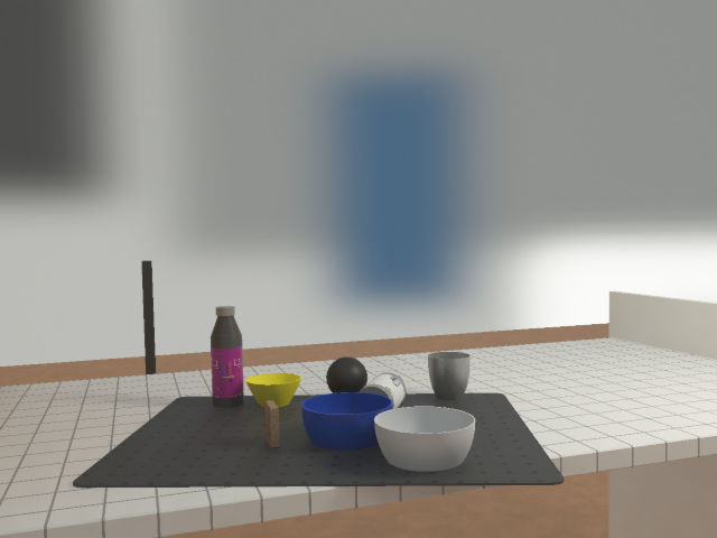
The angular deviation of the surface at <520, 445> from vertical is 90 deg.
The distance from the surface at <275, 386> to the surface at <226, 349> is 9.6 cm.
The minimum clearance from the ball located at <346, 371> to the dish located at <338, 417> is 12.6 cm.
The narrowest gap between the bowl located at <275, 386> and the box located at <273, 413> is 14.4 cm.
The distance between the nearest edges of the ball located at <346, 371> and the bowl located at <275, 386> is 4.1 cm.
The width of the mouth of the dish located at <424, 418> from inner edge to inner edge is 11.5 cm.
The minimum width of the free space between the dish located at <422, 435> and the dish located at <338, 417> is 0.7 cm.
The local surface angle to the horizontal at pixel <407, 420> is 79 deg.
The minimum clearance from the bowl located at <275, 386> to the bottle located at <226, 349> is 0.6 cm.
